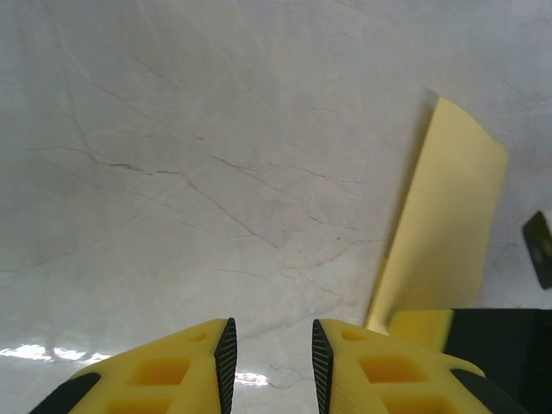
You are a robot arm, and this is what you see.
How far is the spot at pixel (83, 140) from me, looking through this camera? 12.9 cm.
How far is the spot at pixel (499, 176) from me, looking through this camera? 24.8 cm.
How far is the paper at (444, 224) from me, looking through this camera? 22.5 cm.
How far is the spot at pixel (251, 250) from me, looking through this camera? 16.4 cm.
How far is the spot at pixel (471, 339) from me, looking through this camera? 16.1 cm.
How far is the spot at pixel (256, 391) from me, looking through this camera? 17.3 cm.
